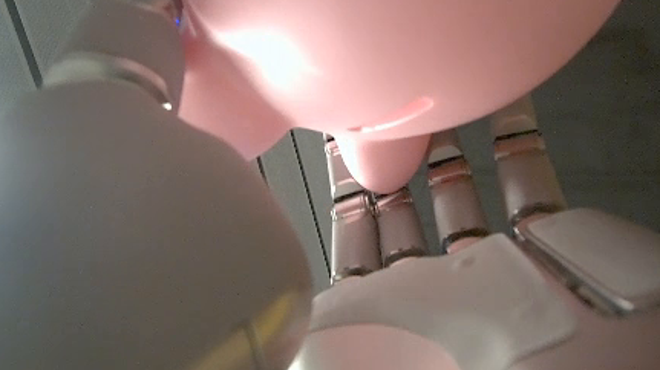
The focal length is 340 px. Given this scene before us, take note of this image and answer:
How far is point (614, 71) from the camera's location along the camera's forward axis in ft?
1.55

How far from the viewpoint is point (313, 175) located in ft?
5.41

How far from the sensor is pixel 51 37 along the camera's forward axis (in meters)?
1.14

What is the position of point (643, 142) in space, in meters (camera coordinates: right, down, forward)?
(0.457, -0.056, 0.465)

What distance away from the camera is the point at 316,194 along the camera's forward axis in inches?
65.34

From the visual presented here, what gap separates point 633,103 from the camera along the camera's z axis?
1.522ft

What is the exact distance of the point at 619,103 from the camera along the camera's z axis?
1.560ft

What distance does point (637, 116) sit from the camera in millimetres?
463

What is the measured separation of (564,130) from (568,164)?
5.3 cm

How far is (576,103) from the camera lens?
518mm

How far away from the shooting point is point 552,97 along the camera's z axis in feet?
1.78

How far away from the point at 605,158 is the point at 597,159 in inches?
0.40

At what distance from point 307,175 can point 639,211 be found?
131.3cm

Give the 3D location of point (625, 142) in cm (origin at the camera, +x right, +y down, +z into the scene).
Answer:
(44.3, -5.8, 48.0)

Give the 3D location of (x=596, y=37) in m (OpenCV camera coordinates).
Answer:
(0.398, -0.203, 0.479)
